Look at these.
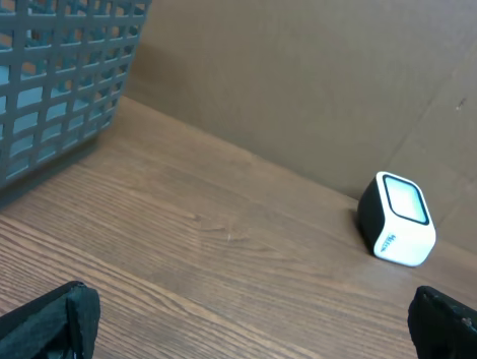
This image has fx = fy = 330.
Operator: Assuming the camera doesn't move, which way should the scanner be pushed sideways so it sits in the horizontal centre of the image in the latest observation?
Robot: Left.
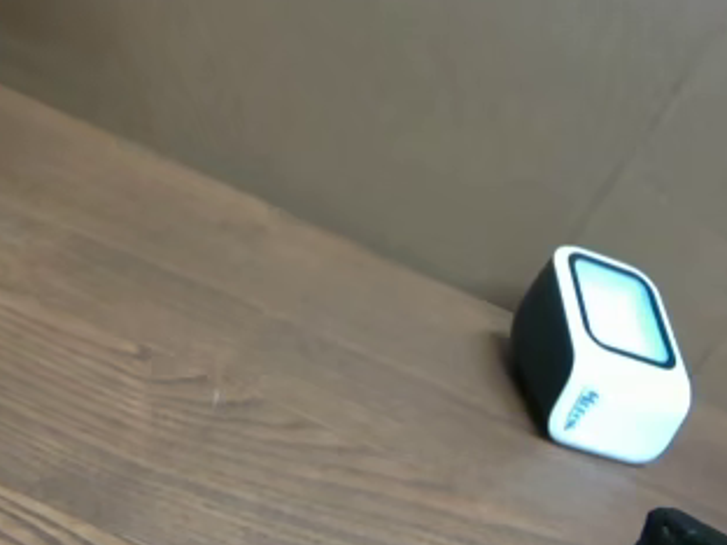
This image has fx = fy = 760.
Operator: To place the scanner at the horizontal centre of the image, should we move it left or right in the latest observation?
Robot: Left.
